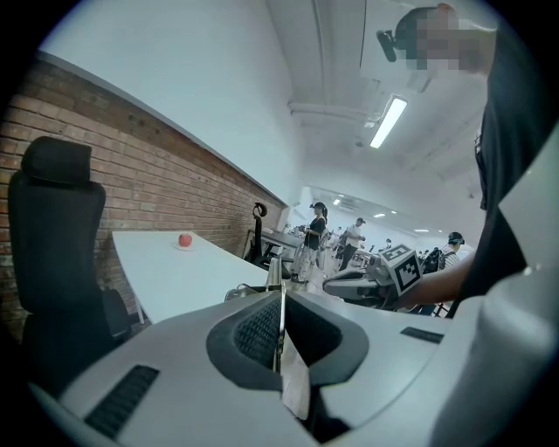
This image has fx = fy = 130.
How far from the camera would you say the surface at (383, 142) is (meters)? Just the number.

2.14

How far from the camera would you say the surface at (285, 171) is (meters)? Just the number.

2.40

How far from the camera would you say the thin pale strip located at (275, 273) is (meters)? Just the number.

0.12

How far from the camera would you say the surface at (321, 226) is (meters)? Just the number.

2.49

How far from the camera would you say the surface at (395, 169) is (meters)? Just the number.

2.56

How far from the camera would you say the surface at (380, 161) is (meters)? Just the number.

2.67

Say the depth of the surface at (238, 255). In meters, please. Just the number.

2.01

